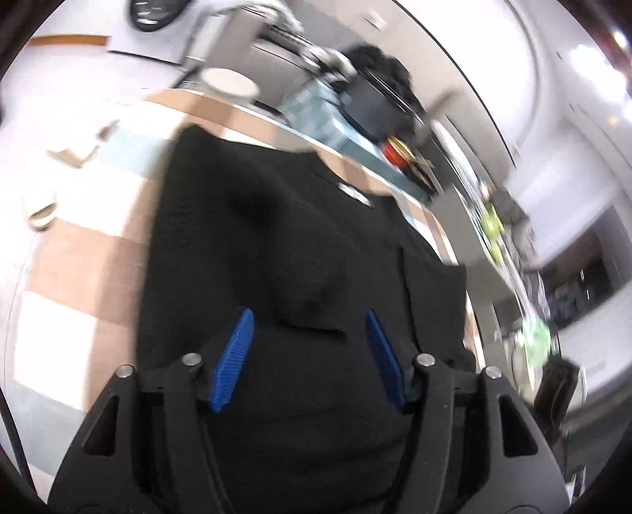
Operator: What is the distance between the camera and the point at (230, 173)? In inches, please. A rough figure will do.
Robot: 9 inches, roughly.
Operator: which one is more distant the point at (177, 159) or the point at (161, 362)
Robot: The point at (177, 159) lies farther out.
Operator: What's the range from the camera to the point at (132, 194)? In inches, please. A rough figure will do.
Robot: Around 7 inches.
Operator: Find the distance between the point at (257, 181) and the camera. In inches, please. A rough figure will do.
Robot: I'd say 10 inches.
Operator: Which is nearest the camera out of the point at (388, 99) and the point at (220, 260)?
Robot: The point at (220, 260).
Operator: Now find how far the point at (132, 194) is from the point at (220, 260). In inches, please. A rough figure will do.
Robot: My estimate is 5 inches.
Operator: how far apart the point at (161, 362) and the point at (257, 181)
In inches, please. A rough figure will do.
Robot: Roughly 8 inches.
